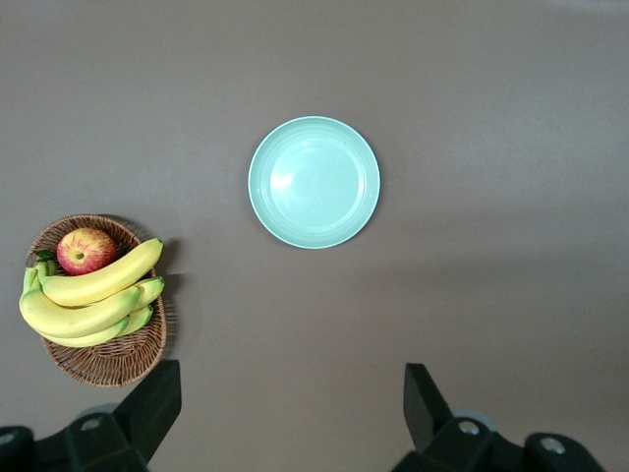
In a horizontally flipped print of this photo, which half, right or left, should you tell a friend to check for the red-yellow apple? right
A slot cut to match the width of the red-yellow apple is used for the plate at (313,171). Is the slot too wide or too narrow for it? too narrow
